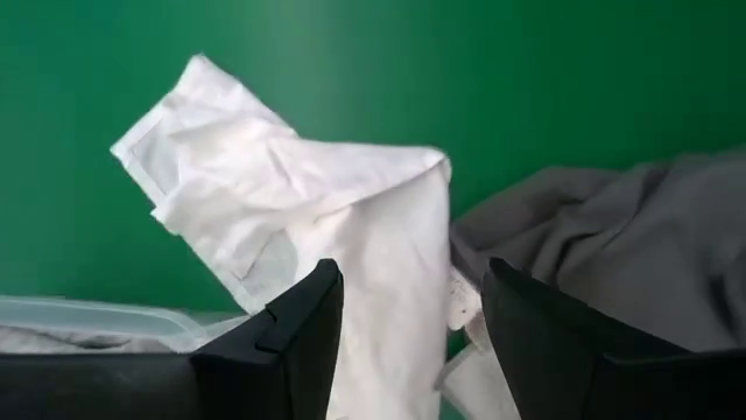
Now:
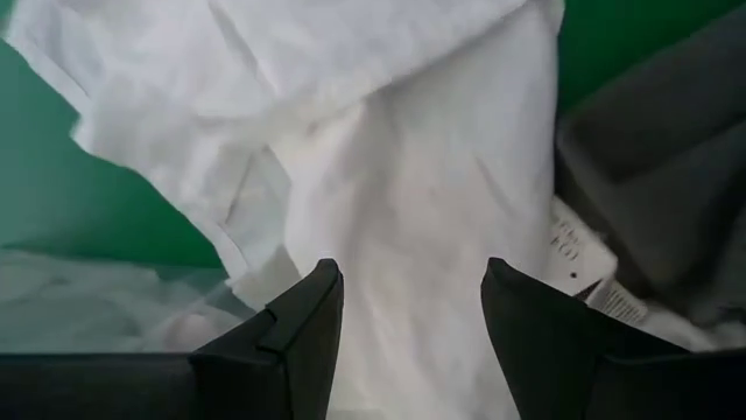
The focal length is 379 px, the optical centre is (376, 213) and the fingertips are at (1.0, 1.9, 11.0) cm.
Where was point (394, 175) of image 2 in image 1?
[365, 249]
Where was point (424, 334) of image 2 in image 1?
[378, 348]
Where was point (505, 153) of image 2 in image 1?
[425, 239]
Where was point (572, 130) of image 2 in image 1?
[456, 229]
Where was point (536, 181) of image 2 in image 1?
[441, 255]
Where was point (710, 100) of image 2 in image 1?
[519, 218]
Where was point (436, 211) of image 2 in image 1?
[388, 271]
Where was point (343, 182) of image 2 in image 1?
[336, 248]
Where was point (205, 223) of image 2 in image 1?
[229, 278]
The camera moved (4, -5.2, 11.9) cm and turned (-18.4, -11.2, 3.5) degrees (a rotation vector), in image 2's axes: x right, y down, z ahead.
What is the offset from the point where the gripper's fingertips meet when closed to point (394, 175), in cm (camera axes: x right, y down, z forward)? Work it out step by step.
In image 1: (365, 249)
Lens distortion: small
With the camera's turn undone = (365, 249) rotated by (18.4, 11.2, -3.5) degrees = (439, 123)
Disparity in y = 123 − 175 = -52 px
Pixels from centre = 123 − 213 = -90 px
Depth = (focal length × move down − pixels from centre × move ahead) / disparity = (379 × (-5.2) − (-90) × 11.9) / (-52) = (-1970.8 − (-1071)) / (-52) = -899.8 / (-52) = 17.3 cm
Right of the camera = (x − centre x) × depth / focal length = (394 − 376) × 17.3 / 379 = 0.8 cm
Down from the camera = (y − centre y) × depth / focal length = (175 − 213) × 17.3 / 379 = -1.7 cm
From the fingertips = (right, down, depth) − fingertips = (0.8, -1.7, 17.3) − (1.0, 1.9, 11.0) = (-0.2, -3.6, 6.3) cm
Between the fingers? no
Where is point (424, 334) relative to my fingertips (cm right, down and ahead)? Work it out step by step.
In image 1: (378, 348)
Lens distortion: small
With the camera's turn undone = (378, 348) rotated by (18.4, 11.2, -3.5) degrees = (456, 220)
Disparity in y = 220 − 334 = -114 px
Pixels from centre = 220 − 213 = 7 px
Depth = (focal length × move down − pixels from centre × move ahead) / disparity = (379 × (-5.2) − 7 × 11.9) / (-114) = (-1970.8 − 83.3) / (-114) = -2054.1 / (-114) = 18.0 cm
Right of the camera = (x − centre x) × depth / focal length = (424 − 376) × 18.0 / 379 = 2.3 cm
Down from the camera = (y − centre y) × depth / focal length = (334 − 213) × 18.0 / 379 = 5.7 cm
From the fingertips = (right, down, depth) − fingertips = (2.3, 5.7, 18.0) − (1.0, 1.9, 11.0) = (1.3, 3.8, 7.0) cm
Between the fingers? no
